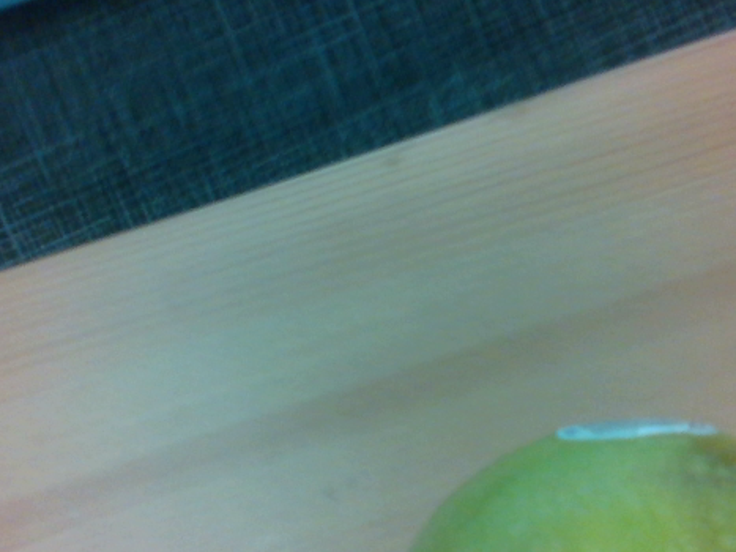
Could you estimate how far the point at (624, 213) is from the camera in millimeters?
288 mm
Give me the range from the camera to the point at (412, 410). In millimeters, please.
284 mm
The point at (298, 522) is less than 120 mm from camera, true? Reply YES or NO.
NO
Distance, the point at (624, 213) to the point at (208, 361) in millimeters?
132 mm
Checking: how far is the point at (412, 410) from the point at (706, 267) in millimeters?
98 mm
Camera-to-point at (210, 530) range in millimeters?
281 mm
